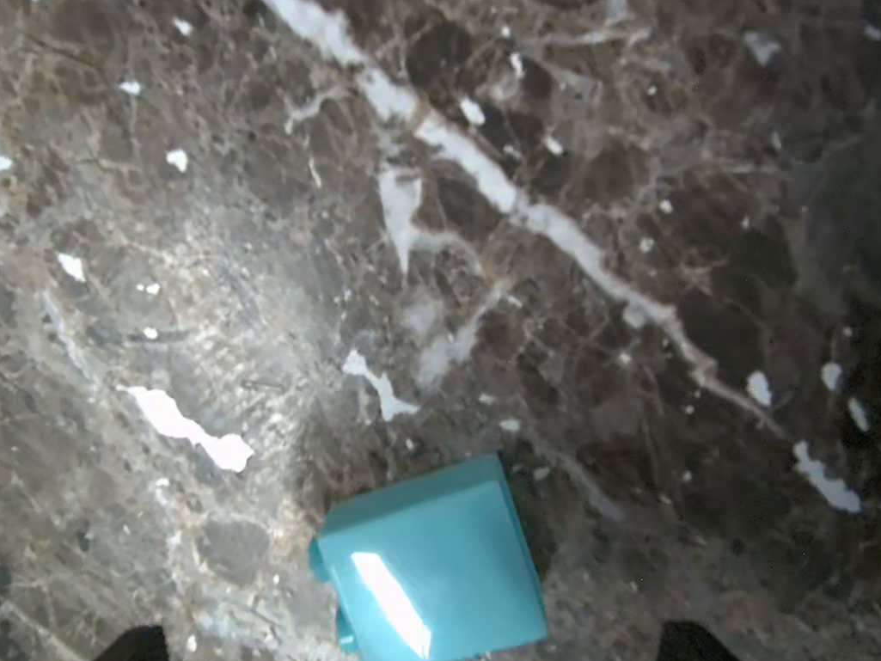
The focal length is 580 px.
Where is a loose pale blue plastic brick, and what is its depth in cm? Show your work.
Position in the image: (430, 565)
Edge pixels: (338, 603), (527, 543)
Size in pixels = sqrt((527 - 338)^2 + (603 - 543)^2) = 198 px
Actual size ≈ 3.9 cm
Distance from the camera = focal length * actual size / size in pixels = 580 * 3.9 / 198 = 11.4 cm
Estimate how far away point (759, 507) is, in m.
0.12
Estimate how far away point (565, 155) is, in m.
0.11
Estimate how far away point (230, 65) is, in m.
0.12
